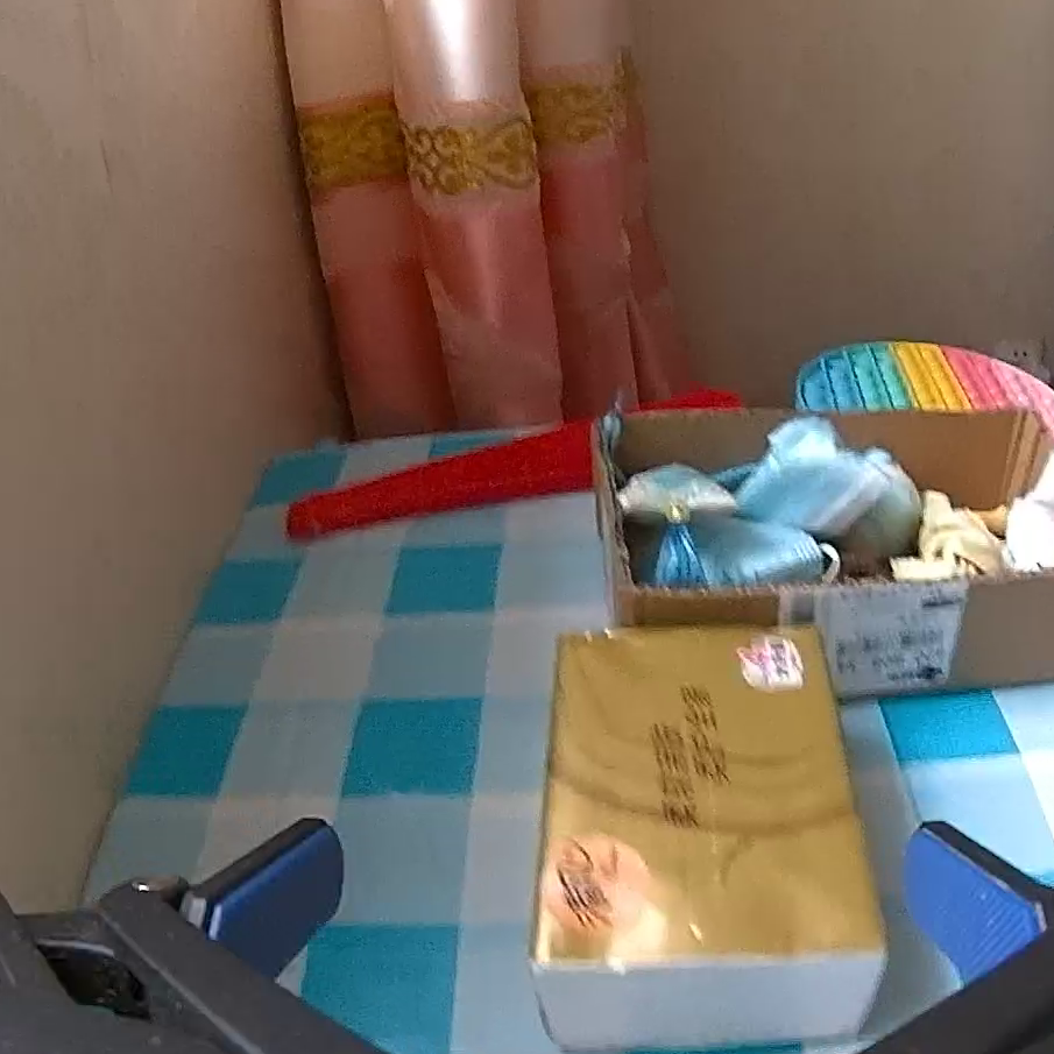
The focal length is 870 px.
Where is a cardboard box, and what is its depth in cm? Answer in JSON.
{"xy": [707, 905], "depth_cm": 22.0}
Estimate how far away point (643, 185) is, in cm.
100.1
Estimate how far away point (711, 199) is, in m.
1.055
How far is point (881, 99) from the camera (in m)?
0.960
